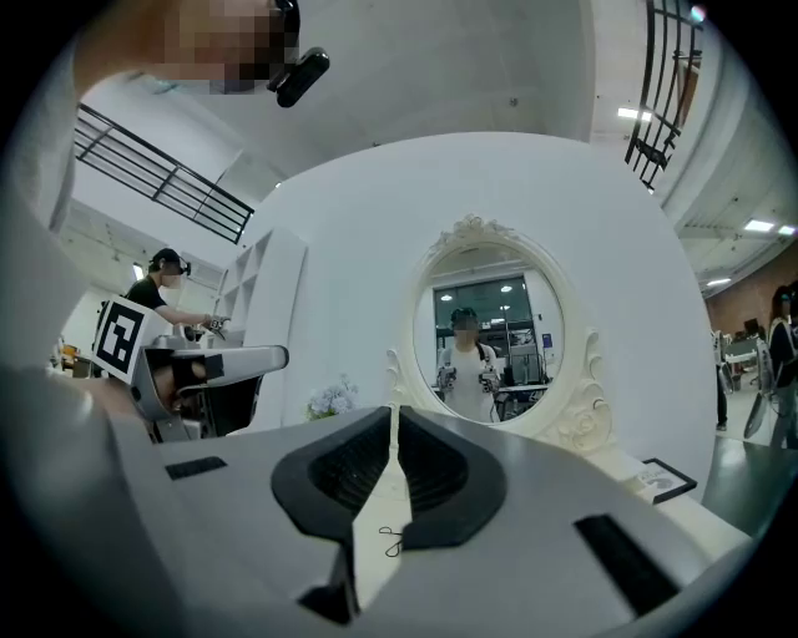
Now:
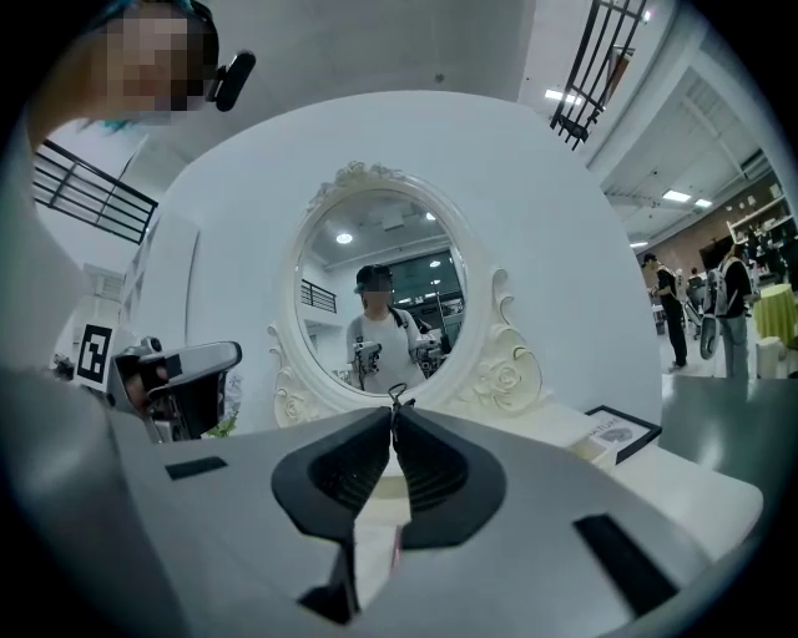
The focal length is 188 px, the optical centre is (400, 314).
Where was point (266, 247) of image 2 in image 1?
[384, 278]
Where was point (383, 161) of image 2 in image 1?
[497, 218]
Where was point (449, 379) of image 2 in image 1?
[540, 419]
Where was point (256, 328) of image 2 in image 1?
[371, 347]
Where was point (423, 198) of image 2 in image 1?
[533, 258]
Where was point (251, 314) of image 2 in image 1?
[367, 334]
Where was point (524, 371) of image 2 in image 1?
[599, 420]
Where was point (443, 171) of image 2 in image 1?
[549, 231]
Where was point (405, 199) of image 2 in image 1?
[513, 252]
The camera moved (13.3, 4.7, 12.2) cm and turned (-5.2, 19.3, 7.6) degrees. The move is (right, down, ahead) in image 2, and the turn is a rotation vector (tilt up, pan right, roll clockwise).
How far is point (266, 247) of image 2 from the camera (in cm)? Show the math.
Match in image 1: (384, 278)
Lens distortion: too large to triangulate
Depth by eye ≈ 54.2 cm
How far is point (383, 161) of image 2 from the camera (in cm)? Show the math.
Match in image 1: (497, 218)
Lens distortion: too large to triangulate
Depth by eye ≈ 50.4 cm
